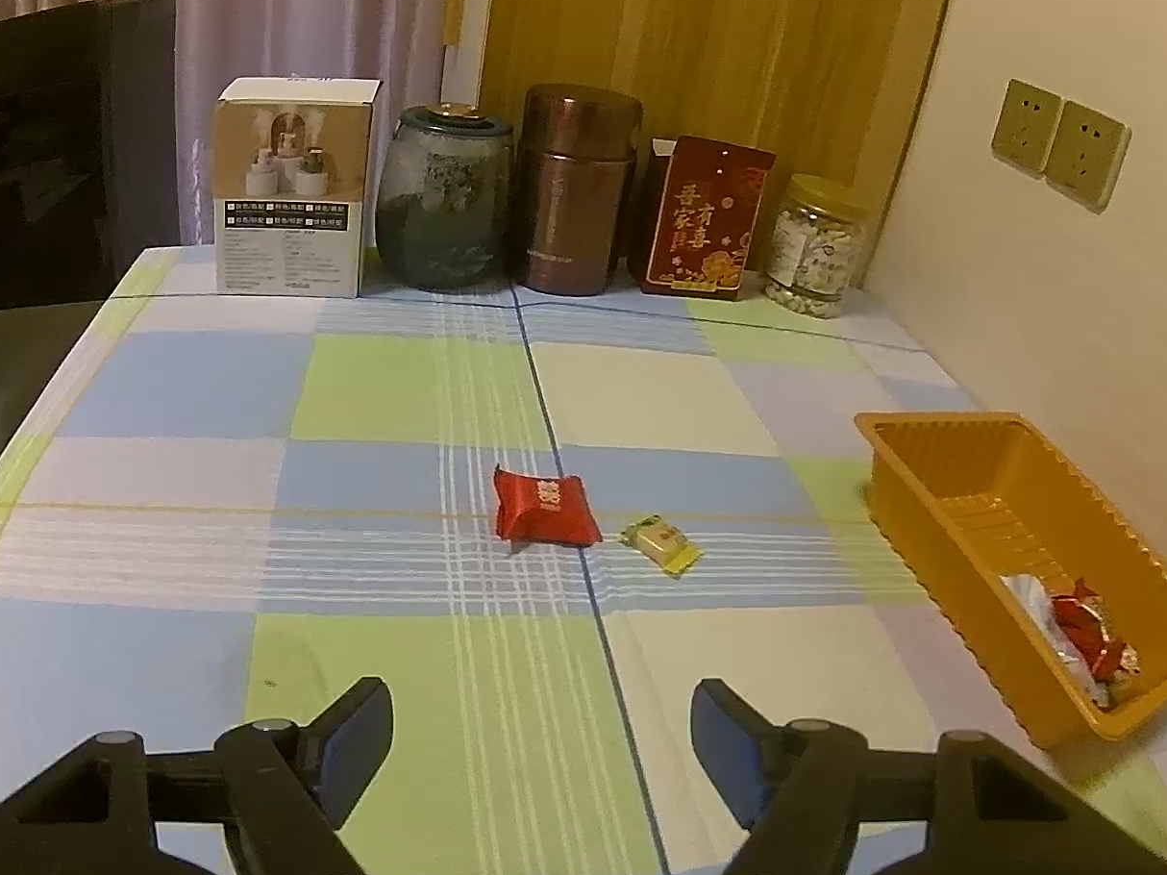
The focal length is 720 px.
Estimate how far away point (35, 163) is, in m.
0.604
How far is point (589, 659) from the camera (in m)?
0.355
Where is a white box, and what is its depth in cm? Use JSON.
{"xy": [295, 188], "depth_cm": 53.1}
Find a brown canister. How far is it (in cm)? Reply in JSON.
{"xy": [576, 188], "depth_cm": 60.5}
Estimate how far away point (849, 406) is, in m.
0.590
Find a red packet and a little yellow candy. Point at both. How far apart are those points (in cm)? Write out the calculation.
Red packet: at (547, 506), depth ≈ 40.2 cm
Little yellow candy: at (661, 545), depth ≈ 41.1 cm
Gap in the image plane ≈ 6.9 cm
Depth gap = 41.1 - 40.2 = 0.9 cm
Straight-line distance = sqrt(gap in the image plane^2 + depth gap^2) = sqrt(6.9^2 + 0.9^2) = 7.0 cm
